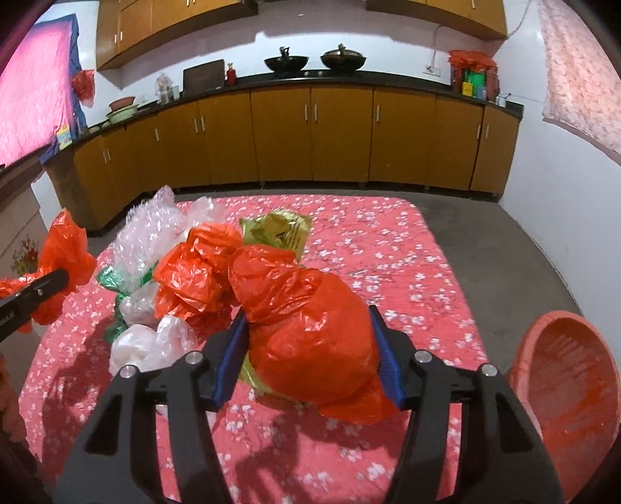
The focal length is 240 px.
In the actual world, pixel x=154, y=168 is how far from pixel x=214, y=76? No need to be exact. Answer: Around 36 inches.
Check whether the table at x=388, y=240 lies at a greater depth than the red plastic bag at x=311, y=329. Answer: Yes.
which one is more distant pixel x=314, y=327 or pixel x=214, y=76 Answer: The farther one is pixel x=214, y=76.
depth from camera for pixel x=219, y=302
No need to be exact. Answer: Looks like 8 inches.
